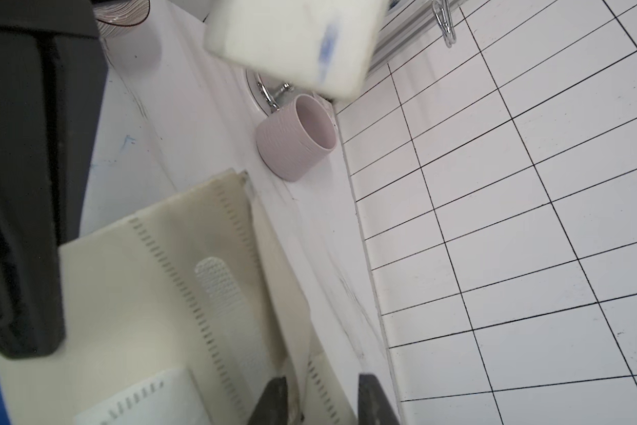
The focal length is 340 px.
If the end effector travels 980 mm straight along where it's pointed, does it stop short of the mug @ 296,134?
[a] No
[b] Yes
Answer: a
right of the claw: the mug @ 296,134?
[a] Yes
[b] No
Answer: b
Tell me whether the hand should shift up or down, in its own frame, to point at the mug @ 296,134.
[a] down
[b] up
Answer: a
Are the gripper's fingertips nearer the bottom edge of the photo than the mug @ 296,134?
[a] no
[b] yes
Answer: b
